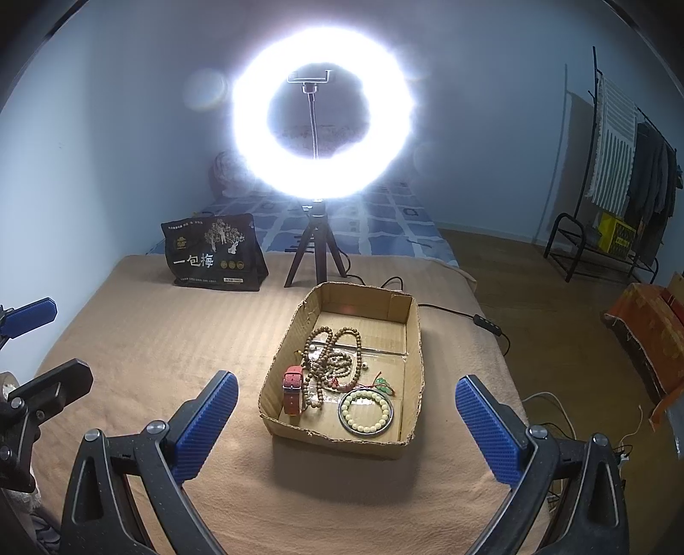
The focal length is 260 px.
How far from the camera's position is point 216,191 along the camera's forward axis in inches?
43.56

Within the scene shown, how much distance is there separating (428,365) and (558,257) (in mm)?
1885

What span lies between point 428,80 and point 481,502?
1.868m

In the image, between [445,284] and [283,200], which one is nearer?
[445,284]

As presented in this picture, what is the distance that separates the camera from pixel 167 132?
0.673 m

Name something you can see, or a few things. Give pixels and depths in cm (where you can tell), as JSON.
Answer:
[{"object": "red-strap watch", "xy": [292, 388], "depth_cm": 27.7}, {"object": "brown wooden bead necklace", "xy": [331, 363]}, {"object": "small tripod", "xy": [320, 242], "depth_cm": 45.0}, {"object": "black snack bag", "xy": [214, 253], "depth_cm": 50.3}, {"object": "red cord", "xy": [382, 382]}, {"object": "pale bead bracelet", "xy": [366, 411]}]

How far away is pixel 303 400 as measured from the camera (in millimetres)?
318

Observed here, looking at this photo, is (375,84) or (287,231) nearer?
(375,84)

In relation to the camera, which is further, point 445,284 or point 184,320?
point 445,284

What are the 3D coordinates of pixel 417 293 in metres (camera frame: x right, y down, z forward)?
(0.153, -0.008, 0.538)

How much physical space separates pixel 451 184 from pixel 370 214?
97.3cm

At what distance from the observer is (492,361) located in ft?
1.285

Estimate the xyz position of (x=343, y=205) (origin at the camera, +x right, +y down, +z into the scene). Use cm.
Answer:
(-0.3, -36.6, 101.8)

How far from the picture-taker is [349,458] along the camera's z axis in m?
0.268

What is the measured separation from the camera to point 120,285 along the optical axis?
51.5 centimetres

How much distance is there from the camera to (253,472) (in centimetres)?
24.4

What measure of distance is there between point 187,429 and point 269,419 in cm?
19.8

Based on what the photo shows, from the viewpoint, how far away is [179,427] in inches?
2.59
